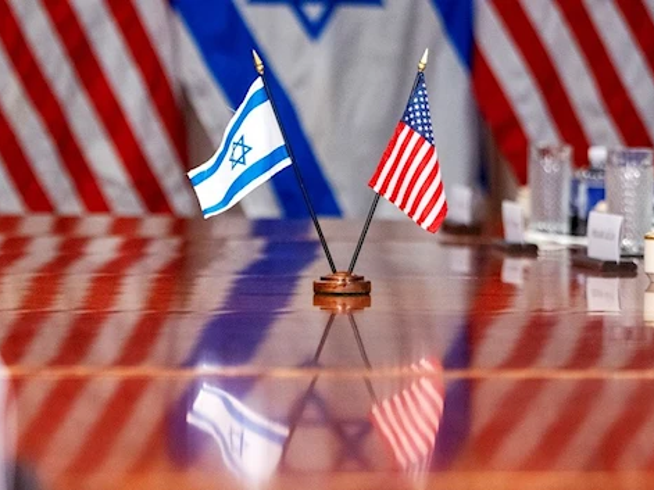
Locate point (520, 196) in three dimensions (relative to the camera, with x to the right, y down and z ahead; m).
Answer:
(0.53, -0.13, 7.96)

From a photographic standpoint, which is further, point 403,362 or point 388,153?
point 388,153

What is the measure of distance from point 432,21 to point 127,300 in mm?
5701

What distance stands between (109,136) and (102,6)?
453 millimetres

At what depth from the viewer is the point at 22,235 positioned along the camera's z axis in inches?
270

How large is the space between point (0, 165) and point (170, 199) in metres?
0.60

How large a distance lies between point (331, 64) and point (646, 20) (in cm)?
116

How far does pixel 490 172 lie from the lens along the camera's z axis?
1054cm

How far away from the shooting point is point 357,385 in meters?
2.98

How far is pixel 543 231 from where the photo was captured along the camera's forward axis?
22.6ft

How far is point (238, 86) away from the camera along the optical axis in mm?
9844

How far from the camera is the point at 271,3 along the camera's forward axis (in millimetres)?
9800

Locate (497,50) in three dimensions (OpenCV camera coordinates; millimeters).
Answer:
(599, -682, 10202)

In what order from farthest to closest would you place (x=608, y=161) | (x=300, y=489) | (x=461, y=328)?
1. (x=608, y=161)
2. (x=461, y=328)
3. (x=300, y=489)

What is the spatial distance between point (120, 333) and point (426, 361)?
0.55 metres

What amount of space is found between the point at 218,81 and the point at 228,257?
399 centimetres

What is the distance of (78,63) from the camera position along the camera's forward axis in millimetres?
9863

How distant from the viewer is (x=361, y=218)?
9.22m

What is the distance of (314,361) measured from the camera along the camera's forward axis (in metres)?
3.25

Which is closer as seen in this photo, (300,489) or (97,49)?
(300,489)

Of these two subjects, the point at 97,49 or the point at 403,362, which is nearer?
the point at 403,362

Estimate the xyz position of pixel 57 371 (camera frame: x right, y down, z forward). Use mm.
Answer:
(-287, 135, 3106)

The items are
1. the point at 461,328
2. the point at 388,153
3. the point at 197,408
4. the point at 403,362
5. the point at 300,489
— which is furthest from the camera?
the point at 388,153
